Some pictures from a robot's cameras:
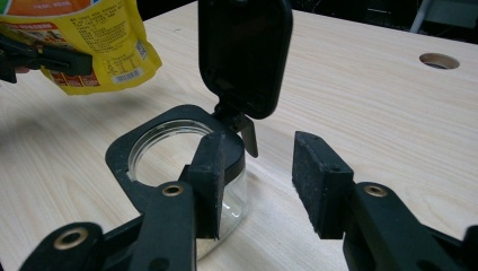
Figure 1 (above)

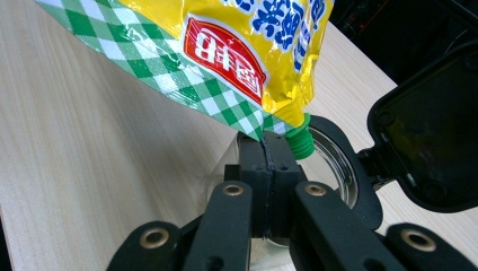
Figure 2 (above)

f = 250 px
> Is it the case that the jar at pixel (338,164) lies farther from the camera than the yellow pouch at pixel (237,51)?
yep
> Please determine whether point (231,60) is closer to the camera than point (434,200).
yep
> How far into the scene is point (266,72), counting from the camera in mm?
102
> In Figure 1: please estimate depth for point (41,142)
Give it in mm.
290
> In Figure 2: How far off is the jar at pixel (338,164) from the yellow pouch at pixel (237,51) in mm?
94
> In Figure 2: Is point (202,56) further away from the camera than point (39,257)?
nope
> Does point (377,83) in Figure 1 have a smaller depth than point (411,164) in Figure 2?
nope
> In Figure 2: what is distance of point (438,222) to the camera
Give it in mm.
281
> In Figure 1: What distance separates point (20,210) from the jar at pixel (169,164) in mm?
141
